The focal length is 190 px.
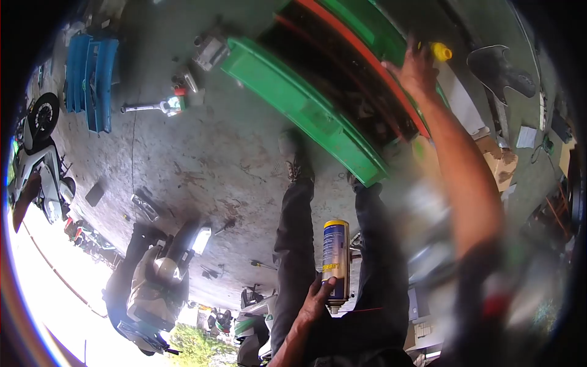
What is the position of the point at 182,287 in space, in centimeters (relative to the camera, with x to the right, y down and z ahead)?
(-72.0, 61.1, 91.8)

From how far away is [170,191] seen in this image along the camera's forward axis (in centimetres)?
104.0

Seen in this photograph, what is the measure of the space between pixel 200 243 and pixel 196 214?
1.495ft

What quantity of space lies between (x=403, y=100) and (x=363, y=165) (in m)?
0.224

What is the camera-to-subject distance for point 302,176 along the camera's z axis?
686 mm

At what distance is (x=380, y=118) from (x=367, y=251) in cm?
45.0

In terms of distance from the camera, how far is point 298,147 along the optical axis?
2.272ft

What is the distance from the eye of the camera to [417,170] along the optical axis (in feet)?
2.343

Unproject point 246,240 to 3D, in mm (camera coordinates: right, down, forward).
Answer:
(-370, 371, 1349)

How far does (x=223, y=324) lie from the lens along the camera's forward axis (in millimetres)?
4331

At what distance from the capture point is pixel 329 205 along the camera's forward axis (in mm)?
941

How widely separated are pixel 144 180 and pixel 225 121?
33.31 inches

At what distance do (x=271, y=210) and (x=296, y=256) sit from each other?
0.600 m

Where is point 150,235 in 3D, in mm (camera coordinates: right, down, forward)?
(-1473, 454, 1440)

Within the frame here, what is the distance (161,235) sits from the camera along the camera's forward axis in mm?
1505

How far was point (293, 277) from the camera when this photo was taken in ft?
1.490

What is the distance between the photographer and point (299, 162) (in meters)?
0.696
